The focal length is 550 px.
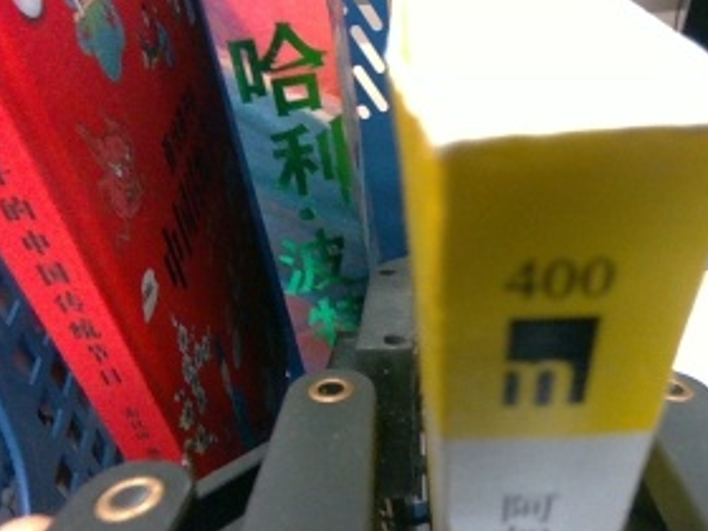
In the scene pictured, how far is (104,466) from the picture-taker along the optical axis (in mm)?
220

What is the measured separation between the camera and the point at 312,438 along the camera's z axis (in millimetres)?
63

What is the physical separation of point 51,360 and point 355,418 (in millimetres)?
165

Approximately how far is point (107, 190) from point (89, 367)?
3.2 centimetres

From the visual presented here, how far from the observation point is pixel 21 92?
0.269 ft

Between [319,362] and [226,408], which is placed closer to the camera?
[319,362]

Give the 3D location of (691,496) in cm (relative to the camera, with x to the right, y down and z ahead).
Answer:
(3.4, 2.3, 5.1)

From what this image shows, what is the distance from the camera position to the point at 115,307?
0.101 metres

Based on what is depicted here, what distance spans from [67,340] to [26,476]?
8.8cm

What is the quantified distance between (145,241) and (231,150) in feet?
0.455

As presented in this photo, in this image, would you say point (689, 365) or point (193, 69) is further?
point (689, 365)

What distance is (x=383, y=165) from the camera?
0.286 meters

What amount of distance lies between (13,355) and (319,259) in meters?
0.125

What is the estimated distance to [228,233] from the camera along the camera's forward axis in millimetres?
212

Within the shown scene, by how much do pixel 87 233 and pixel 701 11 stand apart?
142.2cm

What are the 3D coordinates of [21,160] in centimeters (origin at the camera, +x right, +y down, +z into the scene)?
(-4.6, -1.5, 8.2)

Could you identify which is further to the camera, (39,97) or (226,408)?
(226,408)

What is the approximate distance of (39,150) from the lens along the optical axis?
0.084 metres

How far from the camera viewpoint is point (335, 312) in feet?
0.282

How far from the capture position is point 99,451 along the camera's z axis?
0.218 metres

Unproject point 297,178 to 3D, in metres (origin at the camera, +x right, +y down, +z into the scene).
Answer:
(-0.008, -0.014, 0.087)

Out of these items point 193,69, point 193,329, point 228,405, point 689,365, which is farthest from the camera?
point 689,365

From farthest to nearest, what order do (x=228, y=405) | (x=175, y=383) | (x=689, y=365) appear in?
(x=689, y=365) > (x=228, y=405) > (x=175, y=383)
